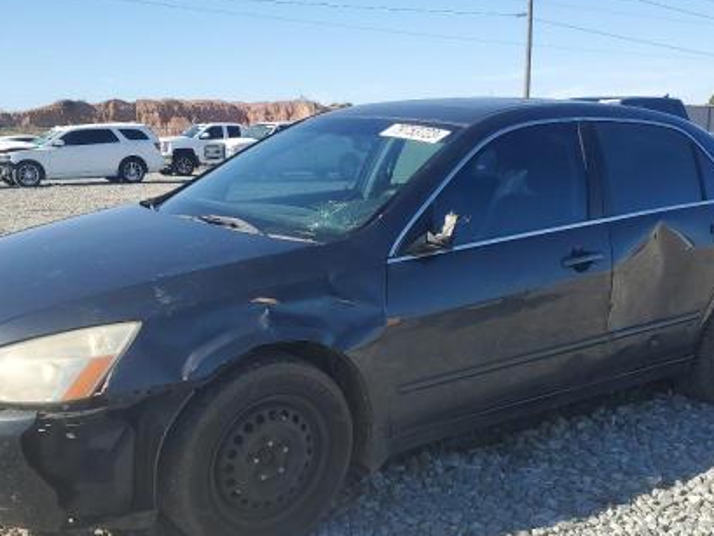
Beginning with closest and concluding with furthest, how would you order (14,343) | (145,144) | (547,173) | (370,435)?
(14,343)
(370,435)
(547,173)
(145,144)

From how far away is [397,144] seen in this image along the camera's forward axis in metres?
3.95

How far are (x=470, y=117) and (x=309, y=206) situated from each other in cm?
86

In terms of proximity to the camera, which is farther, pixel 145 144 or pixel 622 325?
pixel 145 144

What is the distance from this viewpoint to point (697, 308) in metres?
4.53

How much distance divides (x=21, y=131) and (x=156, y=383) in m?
61.7

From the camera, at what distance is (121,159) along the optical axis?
24.2 m

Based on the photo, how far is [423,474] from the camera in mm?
3786

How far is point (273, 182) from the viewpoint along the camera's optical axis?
13.4ft

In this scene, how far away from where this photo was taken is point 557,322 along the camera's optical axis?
387 cm

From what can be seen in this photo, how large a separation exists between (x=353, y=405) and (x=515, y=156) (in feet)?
4.63

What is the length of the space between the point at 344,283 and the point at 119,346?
2.92 feet

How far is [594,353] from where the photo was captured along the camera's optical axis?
13.3 ft

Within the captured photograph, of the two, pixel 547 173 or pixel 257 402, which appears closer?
pixel 257 402

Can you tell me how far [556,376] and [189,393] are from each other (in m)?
1.85

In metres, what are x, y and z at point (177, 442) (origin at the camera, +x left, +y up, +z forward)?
(0.60, -0.59, 2.83)

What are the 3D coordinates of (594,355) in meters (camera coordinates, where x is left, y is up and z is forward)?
(-1.14, -0.42, 4.07)

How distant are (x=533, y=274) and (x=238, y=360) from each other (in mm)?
1471

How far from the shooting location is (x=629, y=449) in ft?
13.5

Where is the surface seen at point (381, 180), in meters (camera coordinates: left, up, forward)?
(-0.11, 0.38, 3.77)

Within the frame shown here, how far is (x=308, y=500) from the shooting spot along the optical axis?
10.4ft

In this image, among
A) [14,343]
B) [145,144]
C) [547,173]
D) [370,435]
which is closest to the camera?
[14,343]

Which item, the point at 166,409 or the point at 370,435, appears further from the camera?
the point at 370,435
